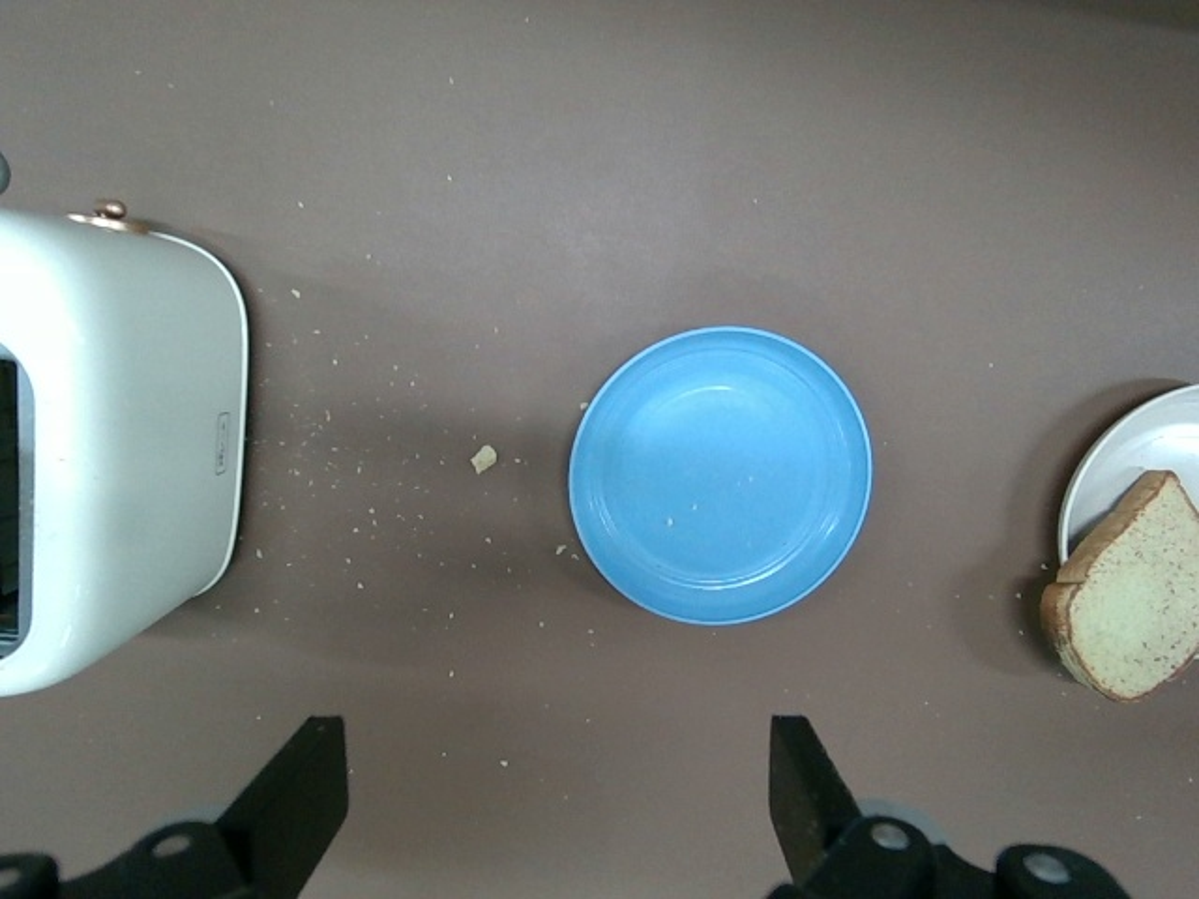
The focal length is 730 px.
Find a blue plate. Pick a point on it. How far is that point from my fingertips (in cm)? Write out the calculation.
Where the fingertips would meet: at (560, 731), depth ≈ 16.4 cm
Blue plate: at (722, 454), depth ≈ 48.3 cm
Forward = object depth - fingertip depth = 48.3 - 16.4 = 31.9 cm
Right of the fingertips ≈ 8.8 cm
Down from the fingertips ≈ -6.4 cm
Distance = sqrt(forward^2 + right^2 + down^2) = sqrt(31.9^2 + 8.8^2 + (-6.4)^2) = 33.7 cm
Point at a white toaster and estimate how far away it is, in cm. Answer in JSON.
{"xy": [122, 319], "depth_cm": 32.7}
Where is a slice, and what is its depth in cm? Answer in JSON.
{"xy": [1121, 604], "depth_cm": 47.5}
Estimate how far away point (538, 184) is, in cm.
45.2
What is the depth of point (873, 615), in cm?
51.9
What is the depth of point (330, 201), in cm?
44.7
